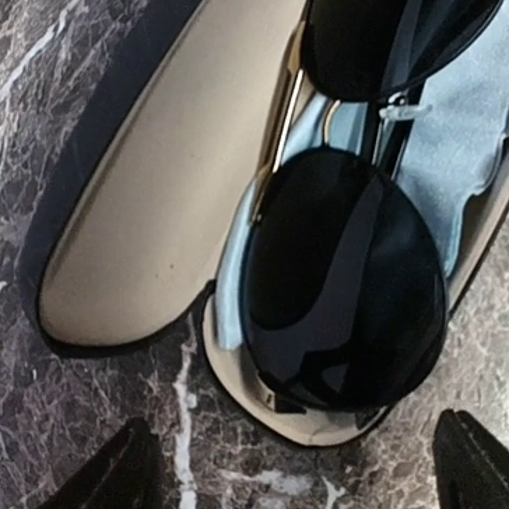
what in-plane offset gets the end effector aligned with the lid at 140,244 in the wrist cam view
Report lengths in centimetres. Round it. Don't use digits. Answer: Four centimetres to the left; three centimetres up
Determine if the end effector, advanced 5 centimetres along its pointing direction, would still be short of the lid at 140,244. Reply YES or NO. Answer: NO
